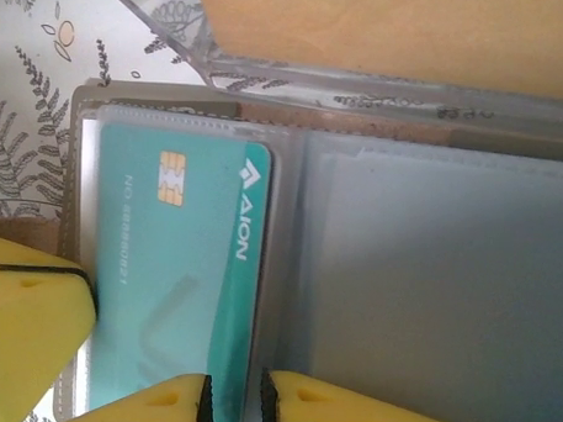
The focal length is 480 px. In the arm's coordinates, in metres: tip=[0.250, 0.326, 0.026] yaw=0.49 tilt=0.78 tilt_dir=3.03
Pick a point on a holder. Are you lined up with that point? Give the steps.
Holder: pixel (388, 1)
Going straight down, the gripper lands at: (237, 394)
Gap right in the image: about 0.034 m
Gap up in the image: about 0.064 m
Image right, in the arm's axes = (cos(yaw), sin(yaw)) = (cos(0.49), sin(0.49)) = (0.882, 0.471)
Image up, in the arm's axes = (-sin(yaw), cos(yaw)) = (-0.471, 0.882)
Move = gap right * image right + gap up * image up = 0.034 * (0.882, 0.471) + 0.064 * (-0.471, 0.882) = (0.000, 0.072) m
New position = tip + move = (0.250, 0.326) + (0.000, 0.072) = (0.250, 0.398) m
Length of the move = sqrt(0.000^2 + 0.072^2) = 0.072 m
Lined up (within 0.02 m)? 0.072 >= 0.02, so no
